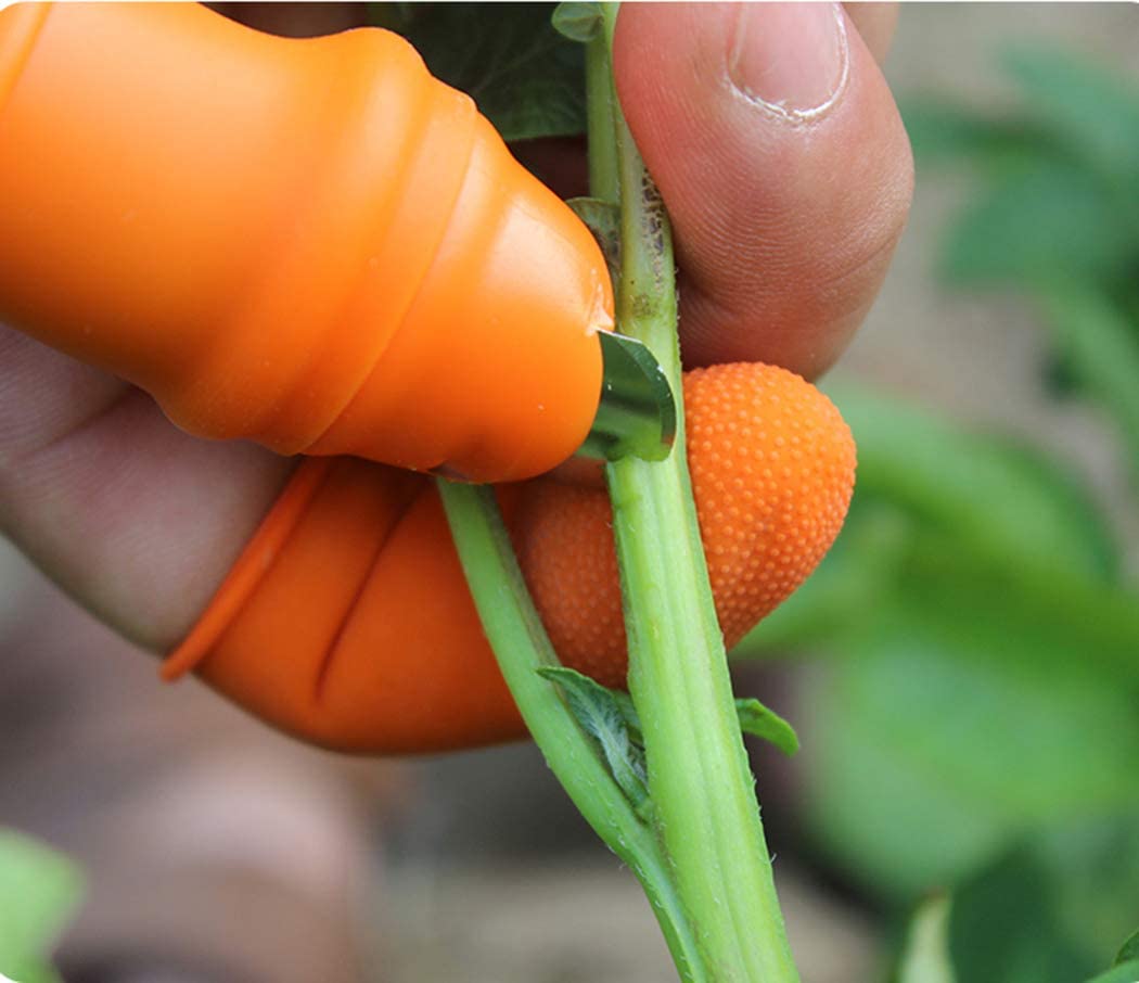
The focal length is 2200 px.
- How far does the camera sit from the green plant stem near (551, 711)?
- 0.154m
